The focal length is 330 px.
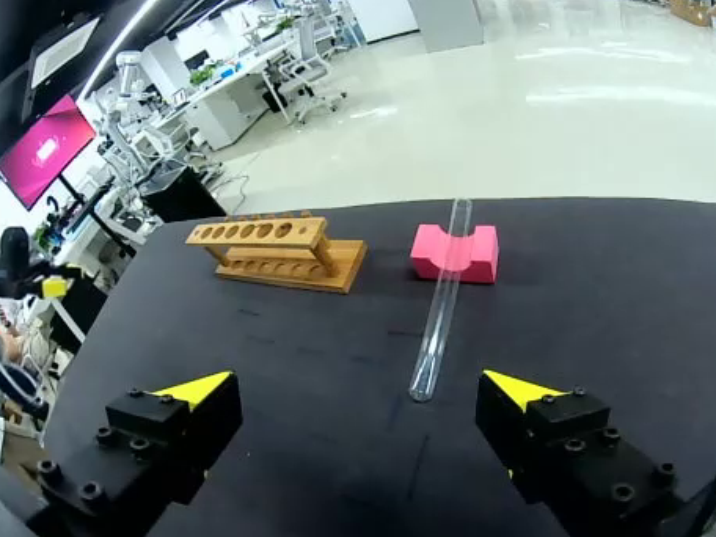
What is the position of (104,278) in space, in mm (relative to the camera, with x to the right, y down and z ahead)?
(-2145, 101, 2208)

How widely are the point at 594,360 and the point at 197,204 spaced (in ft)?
7.669

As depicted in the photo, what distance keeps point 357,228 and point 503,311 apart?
0.221m

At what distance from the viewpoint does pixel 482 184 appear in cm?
158.5

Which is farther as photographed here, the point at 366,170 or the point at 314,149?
the point at 314,149

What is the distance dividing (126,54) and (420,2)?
2944 millimetres

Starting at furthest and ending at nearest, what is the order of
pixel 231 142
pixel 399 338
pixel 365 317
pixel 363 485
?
pixel 231 142 > pixel 365 317 > pixel 399 338 > pixel 363 485

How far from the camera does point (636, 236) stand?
256 millimetres

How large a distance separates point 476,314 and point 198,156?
4139mm

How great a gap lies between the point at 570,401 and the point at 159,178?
8.957 feet

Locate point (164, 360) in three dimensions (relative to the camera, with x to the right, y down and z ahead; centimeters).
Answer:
(-29.0, 13.9, 42.3)

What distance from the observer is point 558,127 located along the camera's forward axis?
163.7 centimetres

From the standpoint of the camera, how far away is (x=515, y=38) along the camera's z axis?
2.734 meters

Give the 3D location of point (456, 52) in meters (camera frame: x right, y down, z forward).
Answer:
(1.083, -2.411, 3.021)

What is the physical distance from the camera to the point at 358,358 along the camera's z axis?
31.2 cm

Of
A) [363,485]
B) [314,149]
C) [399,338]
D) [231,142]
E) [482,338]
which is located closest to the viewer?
[363,485]

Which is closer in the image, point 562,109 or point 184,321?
point 184,321

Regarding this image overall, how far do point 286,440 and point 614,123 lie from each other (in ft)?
7.599

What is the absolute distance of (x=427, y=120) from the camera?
2.197 m

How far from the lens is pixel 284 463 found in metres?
0.267

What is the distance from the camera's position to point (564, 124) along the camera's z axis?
1637 mm

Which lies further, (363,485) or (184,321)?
(184,321)

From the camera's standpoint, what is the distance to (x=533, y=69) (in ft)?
7.137
